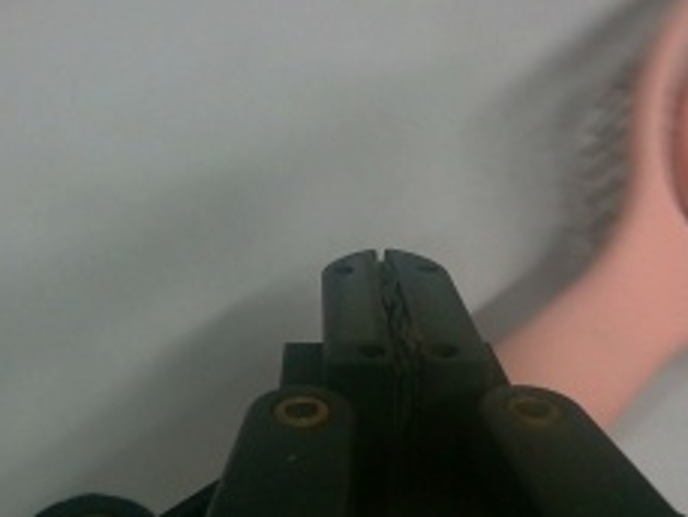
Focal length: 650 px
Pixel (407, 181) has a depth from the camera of 14.5 cm.
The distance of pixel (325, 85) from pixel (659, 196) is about 7.7 cm.
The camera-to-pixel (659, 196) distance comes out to 10.5 cm.
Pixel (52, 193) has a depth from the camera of 13.8 cm.
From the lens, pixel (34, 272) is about 13.2 cm away.
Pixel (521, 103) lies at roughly 15.4 cm from the camera.
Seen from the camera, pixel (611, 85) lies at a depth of 15.7 cm.
